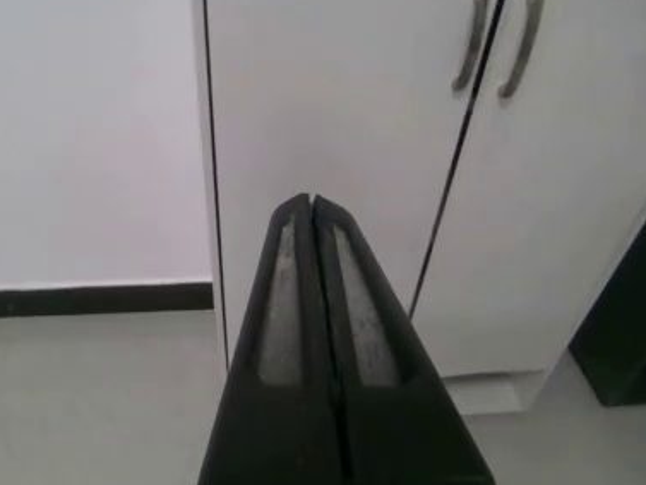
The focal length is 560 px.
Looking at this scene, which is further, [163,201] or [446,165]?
[163,201]

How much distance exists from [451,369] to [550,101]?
0.401 meters

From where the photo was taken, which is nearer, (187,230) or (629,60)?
(629,60)

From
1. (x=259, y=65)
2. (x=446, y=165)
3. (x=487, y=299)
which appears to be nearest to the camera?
(x=259, y=65)

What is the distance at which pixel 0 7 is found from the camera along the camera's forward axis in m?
0.599

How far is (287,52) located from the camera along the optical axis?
428mm

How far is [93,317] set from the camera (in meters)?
0.924

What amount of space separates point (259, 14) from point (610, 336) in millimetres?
737

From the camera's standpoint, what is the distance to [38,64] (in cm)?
64.5

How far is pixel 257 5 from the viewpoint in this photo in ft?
1.306

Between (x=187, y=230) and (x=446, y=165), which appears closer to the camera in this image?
(x=446, y=165)

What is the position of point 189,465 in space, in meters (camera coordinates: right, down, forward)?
(-0.192, 0.319, 0.785)

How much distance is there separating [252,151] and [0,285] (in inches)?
24.53

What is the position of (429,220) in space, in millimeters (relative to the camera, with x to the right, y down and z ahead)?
(106, -23, 584)

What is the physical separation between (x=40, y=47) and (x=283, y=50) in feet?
1.250

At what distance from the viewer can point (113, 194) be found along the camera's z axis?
786 millimetres

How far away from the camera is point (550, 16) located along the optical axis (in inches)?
17.94

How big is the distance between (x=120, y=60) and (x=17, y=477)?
0.590 meters

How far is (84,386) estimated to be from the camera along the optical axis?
0.845 m

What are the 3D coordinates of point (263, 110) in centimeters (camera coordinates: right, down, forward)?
(-5.0, -10.8, 45.6)

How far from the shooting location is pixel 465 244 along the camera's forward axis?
0.617m

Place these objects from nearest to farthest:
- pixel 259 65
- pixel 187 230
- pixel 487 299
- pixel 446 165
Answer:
1. pixel 259 65
2. pixel 446 165
3. pixel 487 299
4. pixel 187 230

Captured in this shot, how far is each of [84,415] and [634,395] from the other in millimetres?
846
